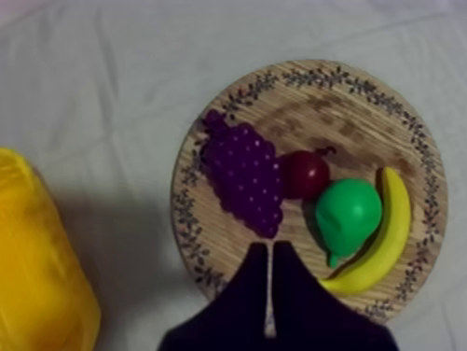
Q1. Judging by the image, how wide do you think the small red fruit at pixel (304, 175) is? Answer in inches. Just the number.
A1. 1.9

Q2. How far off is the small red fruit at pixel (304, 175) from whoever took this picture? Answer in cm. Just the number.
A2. 35.8

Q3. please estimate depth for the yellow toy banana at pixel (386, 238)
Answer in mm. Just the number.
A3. 370

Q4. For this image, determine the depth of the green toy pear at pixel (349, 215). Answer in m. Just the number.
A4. 0.342

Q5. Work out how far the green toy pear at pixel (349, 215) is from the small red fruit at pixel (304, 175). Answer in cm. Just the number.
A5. 6.0

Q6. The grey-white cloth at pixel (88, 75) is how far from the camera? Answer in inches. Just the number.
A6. 15.1

